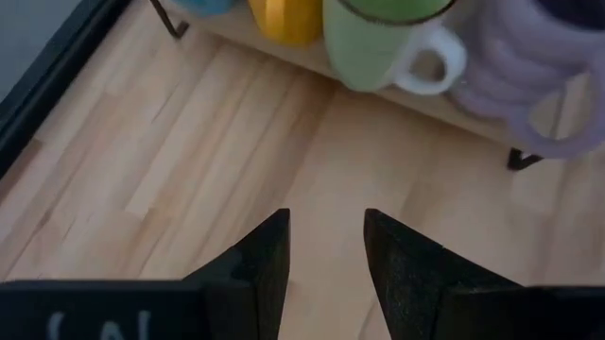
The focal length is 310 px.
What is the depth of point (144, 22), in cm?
36.4
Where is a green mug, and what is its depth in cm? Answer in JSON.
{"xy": [379, 33], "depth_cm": 20.0}
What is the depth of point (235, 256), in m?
0.071
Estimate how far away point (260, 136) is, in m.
0.323
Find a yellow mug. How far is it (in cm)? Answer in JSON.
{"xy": [301, 25], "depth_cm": 26.2}
